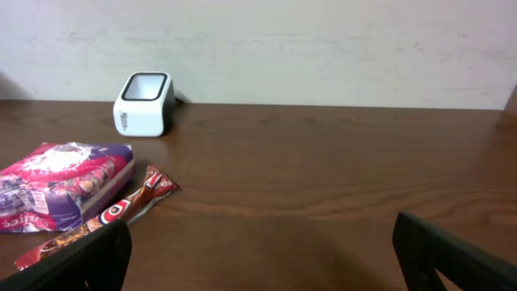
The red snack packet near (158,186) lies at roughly 0.332 metres from the camera.
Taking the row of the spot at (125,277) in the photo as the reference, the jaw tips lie above it.
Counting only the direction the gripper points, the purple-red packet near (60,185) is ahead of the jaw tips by 0.154 metres.
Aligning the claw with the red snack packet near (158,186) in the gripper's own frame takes 0.125 metres to the left and 0.115 metres down.
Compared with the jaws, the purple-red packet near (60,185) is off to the left.
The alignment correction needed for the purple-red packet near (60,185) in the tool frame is 0.204 metres to the left and 0.079 metres down.
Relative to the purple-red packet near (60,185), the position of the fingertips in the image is lower.
